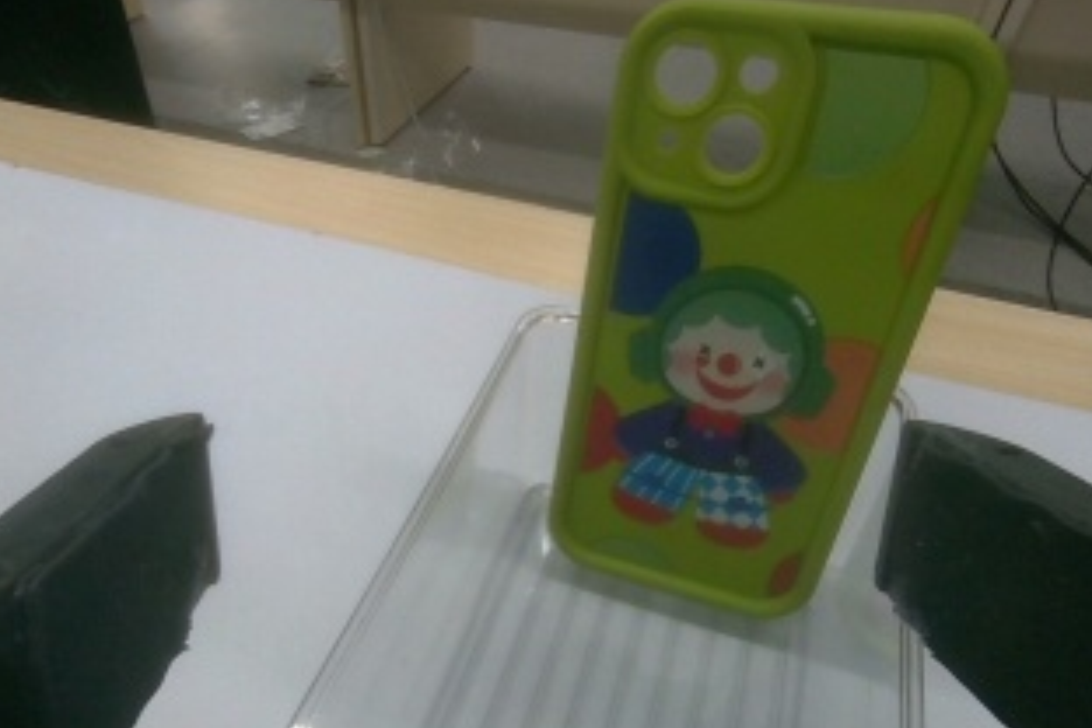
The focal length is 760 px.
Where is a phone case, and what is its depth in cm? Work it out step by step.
Pixel: (806, 113)
Opposite edges: (592, 241), (912, 332)
Apparent span = sqrt((912 - 592)^2 + (332 - 241)^2) = 333 px
Real span ≈ 7.4 cm
Depth = focal length * real span / apparent span = 760 * 7.4 / 333 = 16.9 cm
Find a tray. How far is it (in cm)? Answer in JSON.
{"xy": [533, 687], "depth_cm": 20.9}
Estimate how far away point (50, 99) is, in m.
1.350
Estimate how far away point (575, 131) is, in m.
1.849
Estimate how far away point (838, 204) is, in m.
0.162
